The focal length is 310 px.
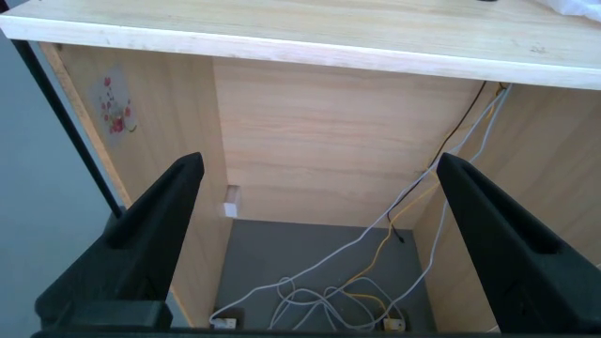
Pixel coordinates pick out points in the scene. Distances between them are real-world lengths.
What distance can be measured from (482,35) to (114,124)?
41.8cm

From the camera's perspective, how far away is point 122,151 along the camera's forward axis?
1.326 feet

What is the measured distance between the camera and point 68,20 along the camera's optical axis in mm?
272

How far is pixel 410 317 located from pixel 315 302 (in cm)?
31.8

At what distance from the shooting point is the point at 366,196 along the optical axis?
110.6cm

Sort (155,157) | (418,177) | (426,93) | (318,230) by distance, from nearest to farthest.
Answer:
(155,157) → (426,93) → (418,177) → (318,230)

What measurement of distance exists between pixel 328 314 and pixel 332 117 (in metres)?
0.625

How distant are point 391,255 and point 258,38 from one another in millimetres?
1042

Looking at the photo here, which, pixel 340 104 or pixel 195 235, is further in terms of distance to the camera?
pixel 340 104

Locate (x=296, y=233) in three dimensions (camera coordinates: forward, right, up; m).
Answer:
(1.176, -0.005, -0.212)

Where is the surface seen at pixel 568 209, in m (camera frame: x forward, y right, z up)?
(0.592, 0.513, -0.062)

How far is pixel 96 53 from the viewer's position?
34.5 centimetres

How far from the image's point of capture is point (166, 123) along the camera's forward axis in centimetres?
51.0

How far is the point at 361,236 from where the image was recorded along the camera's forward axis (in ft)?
3.869

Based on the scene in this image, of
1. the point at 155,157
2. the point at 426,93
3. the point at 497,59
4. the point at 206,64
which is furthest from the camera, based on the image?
the point at 426,93

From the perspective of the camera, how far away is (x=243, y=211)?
118.2cm

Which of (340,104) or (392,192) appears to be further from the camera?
(392,192)

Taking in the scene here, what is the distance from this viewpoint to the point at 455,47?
28.5 centimetres

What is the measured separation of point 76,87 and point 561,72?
47.3 centimetres

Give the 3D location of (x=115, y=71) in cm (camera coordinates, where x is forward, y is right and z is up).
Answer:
(37.9, -22.0, 12.7)

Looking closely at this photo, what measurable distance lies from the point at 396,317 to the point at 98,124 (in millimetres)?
1012

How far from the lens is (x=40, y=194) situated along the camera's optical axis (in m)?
1.243

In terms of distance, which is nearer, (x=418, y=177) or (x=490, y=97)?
(x=490, y=97)
